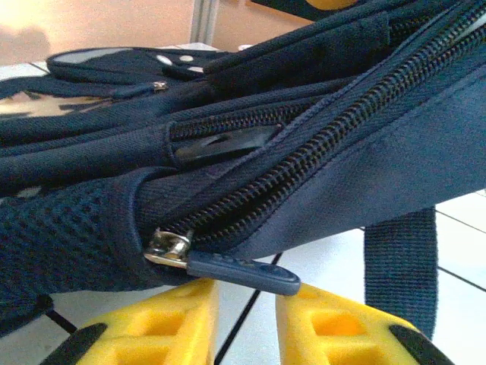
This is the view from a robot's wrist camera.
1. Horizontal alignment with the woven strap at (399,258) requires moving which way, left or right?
Right
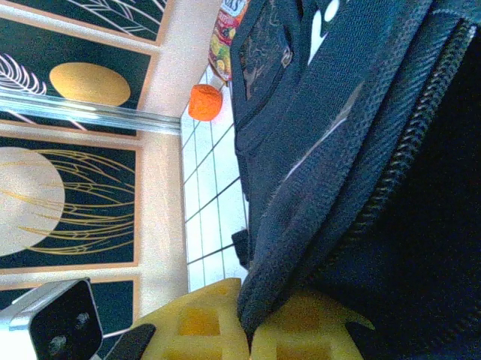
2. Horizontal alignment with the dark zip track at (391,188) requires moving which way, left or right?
Right
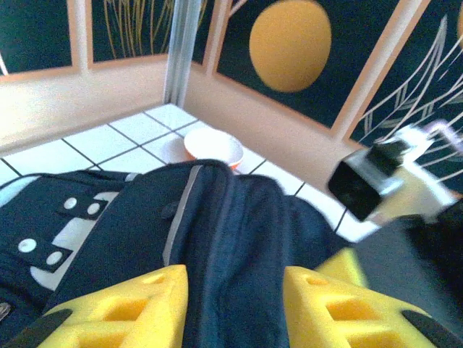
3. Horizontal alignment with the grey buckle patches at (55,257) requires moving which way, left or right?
Left
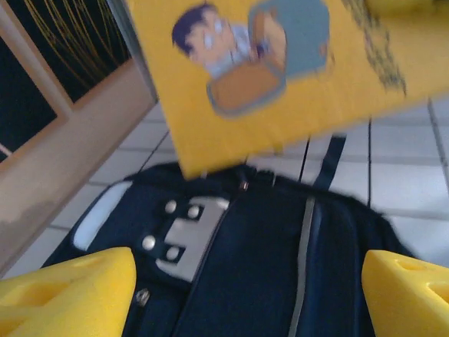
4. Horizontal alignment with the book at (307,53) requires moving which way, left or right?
Right
